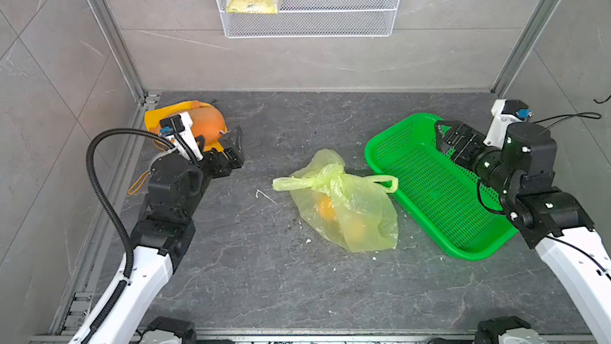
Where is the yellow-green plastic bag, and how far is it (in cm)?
(357, 213), 78.4 cm
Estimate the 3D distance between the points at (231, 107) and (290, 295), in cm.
60.1
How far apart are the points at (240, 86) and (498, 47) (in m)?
0.824
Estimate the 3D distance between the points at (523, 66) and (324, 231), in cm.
80.7
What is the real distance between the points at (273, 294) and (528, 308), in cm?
55.8
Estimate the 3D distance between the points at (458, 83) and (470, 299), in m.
0.688
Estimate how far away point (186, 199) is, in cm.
62.6
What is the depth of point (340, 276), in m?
0.864
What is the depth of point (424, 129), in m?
1.044
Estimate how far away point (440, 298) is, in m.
0.833
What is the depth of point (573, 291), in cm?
47.4
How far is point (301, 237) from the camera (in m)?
0.920
